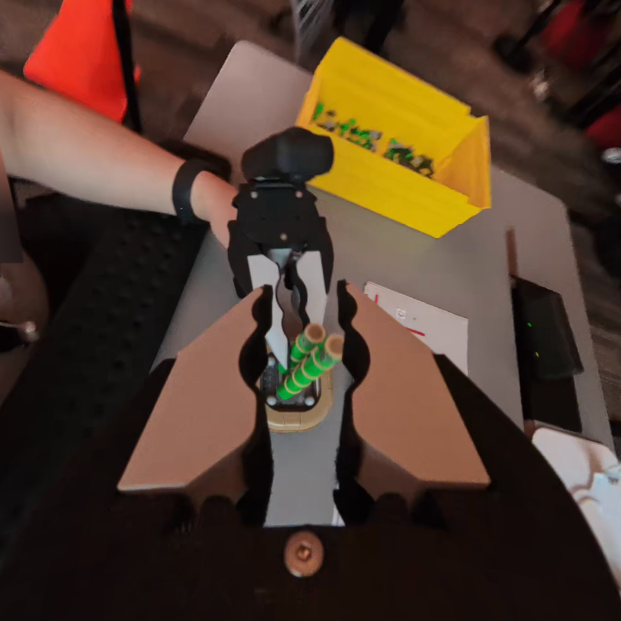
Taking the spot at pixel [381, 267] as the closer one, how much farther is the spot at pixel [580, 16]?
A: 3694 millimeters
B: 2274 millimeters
B
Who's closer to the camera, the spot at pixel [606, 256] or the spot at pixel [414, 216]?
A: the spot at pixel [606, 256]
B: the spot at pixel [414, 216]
B
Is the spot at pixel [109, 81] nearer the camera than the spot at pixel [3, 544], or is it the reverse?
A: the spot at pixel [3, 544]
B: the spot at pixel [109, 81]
A
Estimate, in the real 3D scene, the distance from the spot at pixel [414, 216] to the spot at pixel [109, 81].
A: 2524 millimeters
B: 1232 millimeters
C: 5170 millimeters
B
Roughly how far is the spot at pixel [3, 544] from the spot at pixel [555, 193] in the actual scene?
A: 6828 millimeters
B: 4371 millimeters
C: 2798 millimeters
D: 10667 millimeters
C
